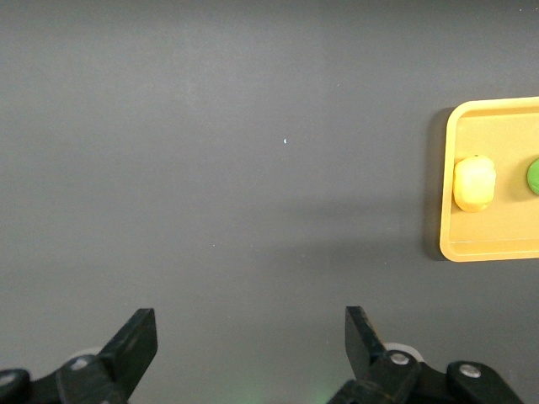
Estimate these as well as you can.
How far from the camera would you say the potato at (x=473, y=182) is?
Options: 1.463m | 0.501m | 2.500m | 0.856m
0.501m
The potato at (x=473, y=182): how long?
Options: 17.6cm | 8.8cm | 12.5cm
8.8cm
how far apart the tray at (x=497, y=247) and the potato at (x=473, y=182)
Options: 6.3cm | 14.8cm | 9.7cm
14.8cm
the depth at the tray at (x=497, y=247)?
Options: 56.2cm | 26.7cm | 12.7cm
56.2cm
